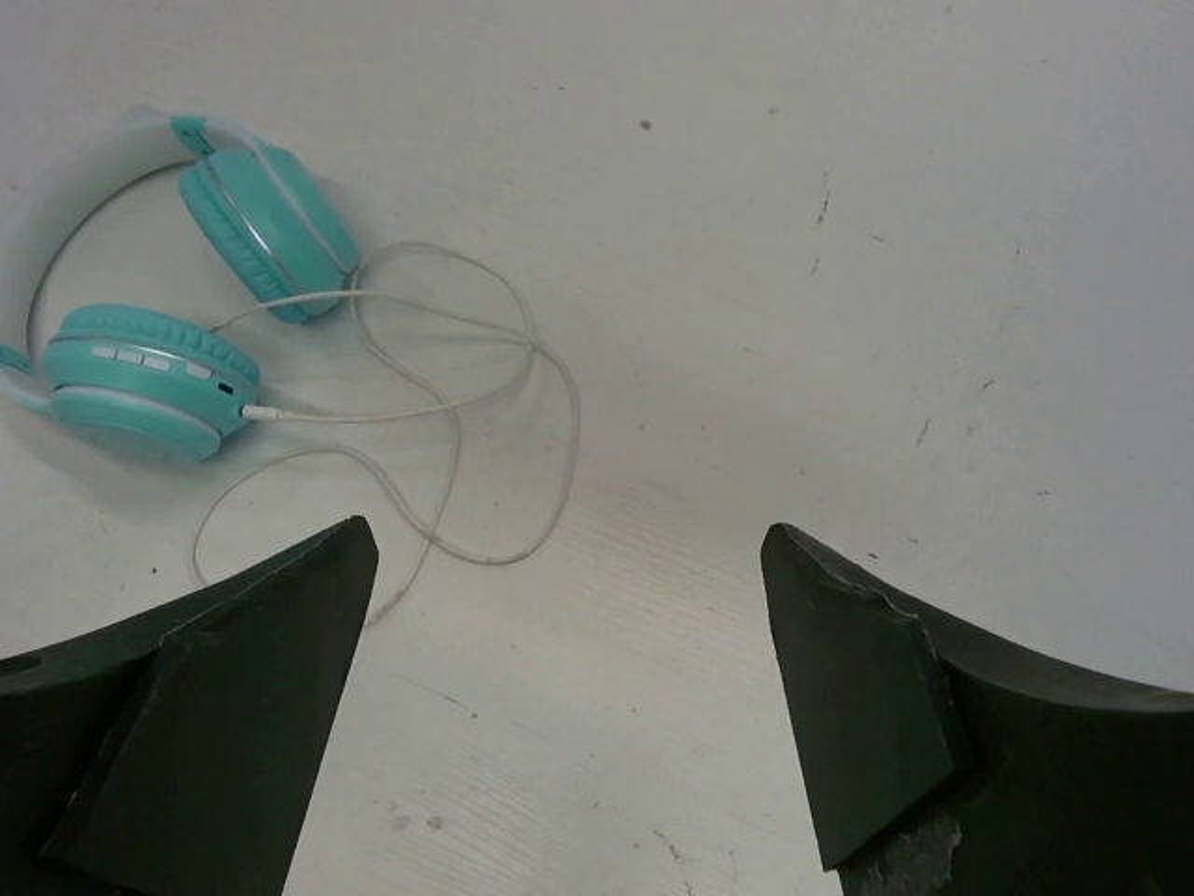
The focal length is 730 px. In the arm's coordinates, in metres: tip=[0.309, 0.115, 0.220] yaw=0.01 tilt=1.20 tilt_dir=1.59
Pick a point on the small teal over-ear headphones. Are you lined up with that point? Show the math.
Small teal over-ear headphones: pixel (138, 378)
Where the gripper would land if it went straight down: (595, 627)
Gap right in the picture ~ -0.193 m
Gap up in the picture ~ 0.096 m
Picture right, in the arm's axes = (cos(yaw), sin(yaw)) = (cos(0.01), sin(0.01)) = (1.000, 0.010)
Picture up, in the arm's axes = (-sin(yaw), cos(yaw)) = (-0.010, 1.000)
Move = gap right * picture right + gap up * picture up = -0.193 * (1.000, 0.010) + 0.096 * (-0.010, 1.000) = (-0.194, 0.094) m
New position = tip + move = (0.309, 0.115) + (-0.194, 0.094) = (0.115, 0.209) m
Distance to move = sqrt((-0.194)**2 + 0.094**2) = 0.216 m
Lined up (within 0.02 m)? 0.216 >= 0.02, so no
